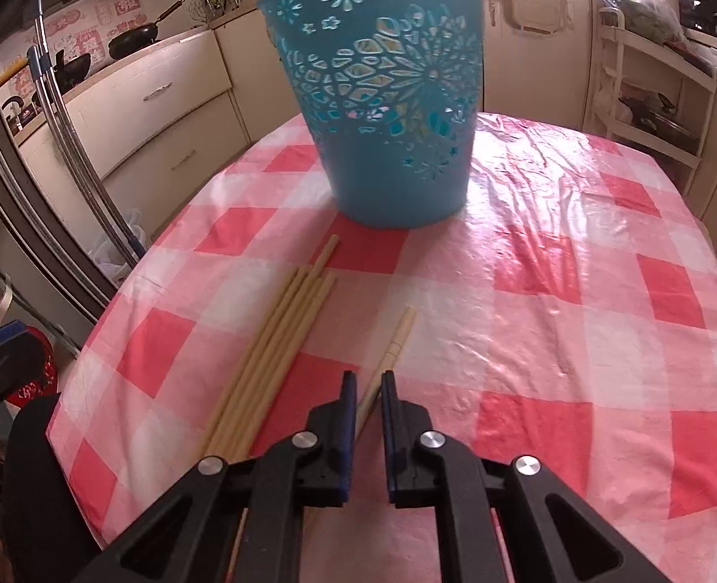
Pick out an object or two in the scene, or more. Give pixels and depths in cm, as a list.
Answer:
- blue basket (396, 124): 13.3 cm
- single chopstick (396, 342): 14.2 cm
- table (545, 322): 13.2 cm

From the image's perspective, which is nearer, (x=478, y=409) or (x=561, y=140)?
(x=478, y=409)

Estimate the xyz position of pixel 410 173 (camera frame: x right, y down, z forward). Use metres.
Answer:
(0.028, -0.065, 0.159)

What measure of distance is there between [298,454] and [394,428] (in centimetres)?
3.0

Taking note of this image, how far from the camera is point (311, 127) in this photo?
6.26 inches

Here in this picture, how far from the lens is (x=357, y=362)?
0.139 metres

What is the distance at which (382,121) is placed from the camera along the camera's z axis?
132 mm

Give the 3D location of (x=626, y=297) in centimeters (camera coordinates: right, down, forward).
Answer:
(15.7, 0.1, 12.8)

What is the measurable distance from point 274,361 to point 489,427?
104 mm

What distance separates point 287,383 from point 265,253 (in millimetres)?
100

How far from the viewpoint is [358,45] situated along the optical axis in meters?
0.099

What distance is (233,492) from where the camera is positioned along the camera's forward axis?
6.1 centimetres

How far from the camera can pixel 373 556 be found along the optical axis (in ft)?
0.267

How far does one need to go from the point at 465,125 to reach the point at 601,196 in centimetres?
14.9

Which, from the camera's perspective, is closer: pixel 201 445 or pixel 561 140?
pixel 201 445

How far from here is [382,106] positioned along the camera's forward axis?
12.5cm

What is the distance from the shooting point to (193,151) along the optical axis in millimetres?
1087

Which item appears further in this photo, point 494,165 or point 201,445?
point 494,165
